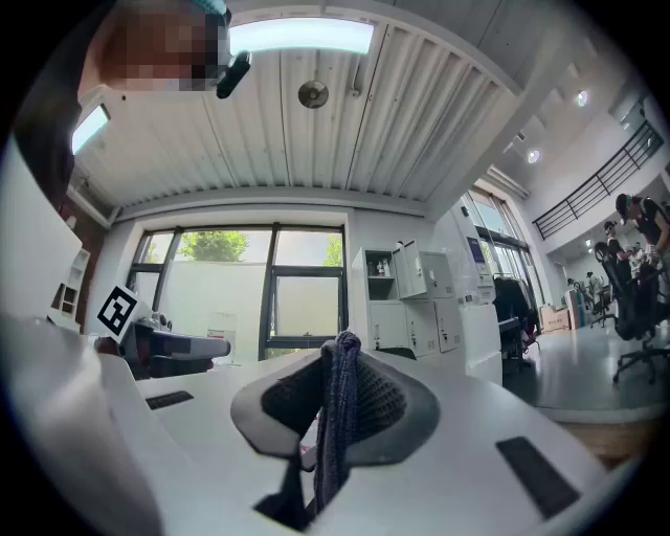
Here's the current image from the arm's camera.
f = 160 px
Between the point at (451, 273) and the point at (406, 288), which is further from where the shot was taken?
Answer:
The point at (451, 273)
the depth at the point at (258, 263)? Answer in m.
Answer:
2.0 m
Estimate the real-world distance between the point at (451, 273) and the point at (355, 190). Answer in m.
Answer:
1.6 m
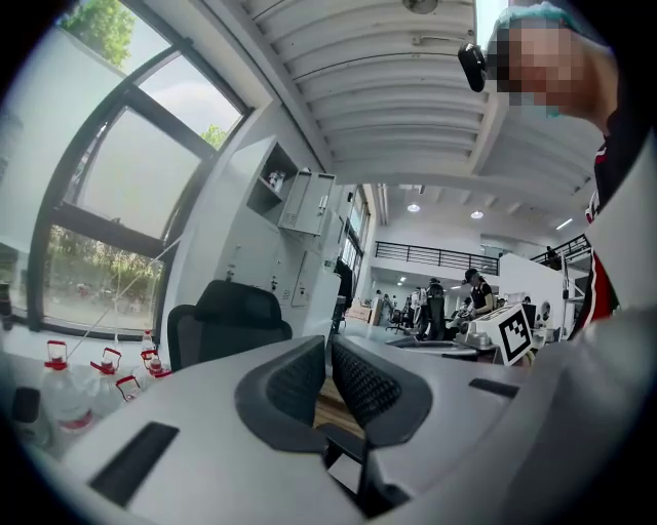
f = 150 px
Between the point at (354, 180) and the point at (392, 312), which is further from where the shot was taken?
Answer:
The point at (392, 312)
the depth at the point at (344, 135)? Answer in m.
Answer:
1.7 m
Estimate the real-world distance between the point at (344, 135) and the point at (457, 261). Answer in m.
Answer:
6.6 m
